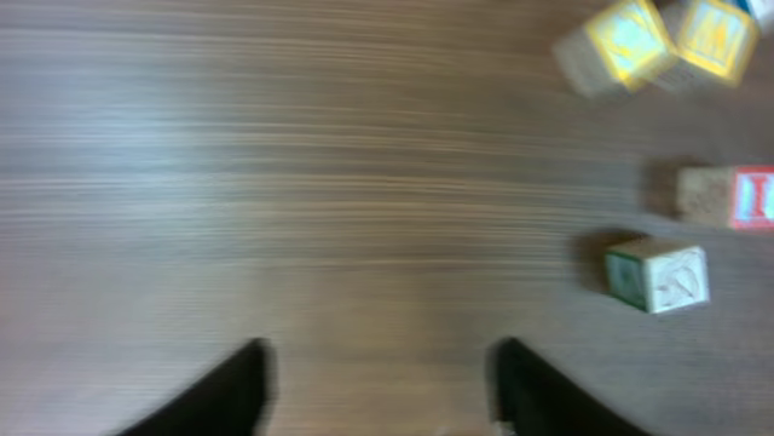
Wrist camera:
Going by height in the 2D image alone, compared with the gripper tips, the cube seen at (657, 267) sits higher.
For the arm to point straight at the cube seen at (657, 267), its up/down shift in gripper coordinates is 1.3 inches down.
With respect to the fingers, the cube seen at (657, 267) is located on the right.
